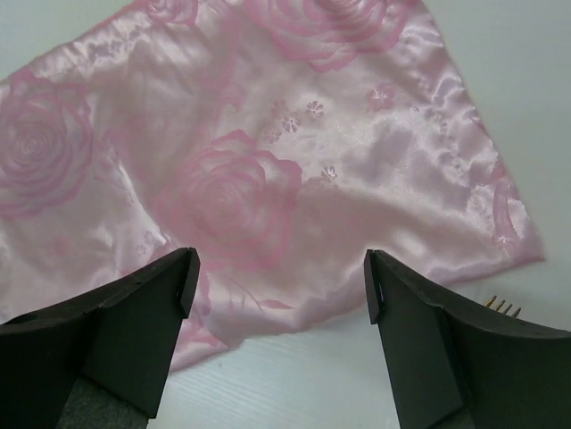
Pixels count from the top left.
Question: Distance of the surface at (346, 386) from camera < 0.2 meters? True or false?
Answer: false

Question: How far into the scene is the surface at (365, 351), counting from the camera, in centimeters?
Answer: 27.4 centimeters

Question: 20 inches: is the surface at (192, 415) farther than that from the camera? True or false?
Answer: false

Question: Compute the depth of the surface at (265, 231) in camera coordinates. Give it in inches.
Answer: 12.3 inches

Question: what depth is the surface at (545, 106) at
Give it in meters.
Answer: 0.274 meters

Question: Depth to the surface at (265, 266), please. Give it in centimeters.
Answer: 30.8 centimeters

